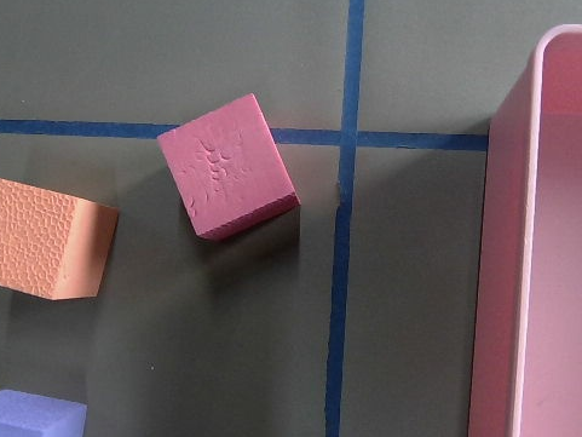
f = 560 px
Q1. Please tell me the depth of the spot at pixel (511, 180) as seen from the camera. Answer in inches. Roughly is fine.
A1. 11 inches.

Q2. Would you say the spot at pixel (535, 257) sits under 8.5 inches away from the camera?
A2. No.

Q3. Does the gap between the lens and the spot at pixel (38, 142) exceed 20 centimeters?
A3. Yes.

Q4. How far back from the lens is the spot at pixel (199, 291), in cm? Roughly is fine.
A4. 36 centimeters.

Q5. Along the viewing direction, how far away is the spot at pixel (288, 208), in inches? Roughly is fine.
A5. 14 inches.

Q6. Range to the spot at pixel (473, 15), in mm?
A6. 368 millimeters.

